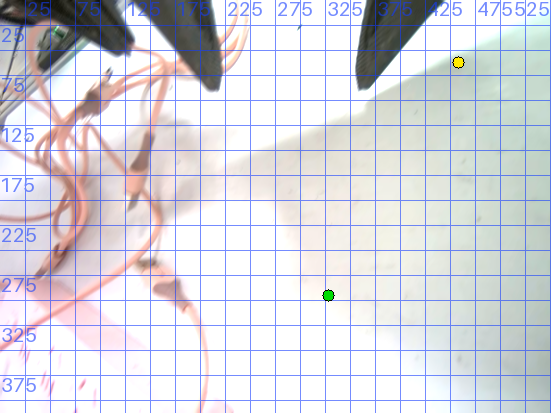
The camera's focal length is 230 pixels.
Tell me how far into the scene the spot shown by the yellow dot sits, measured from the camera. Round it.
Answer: about 9 cm
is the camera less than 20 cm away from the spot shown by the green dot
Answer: yep
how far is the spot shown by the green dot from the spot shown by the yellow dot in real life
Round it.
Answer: about 10 cm
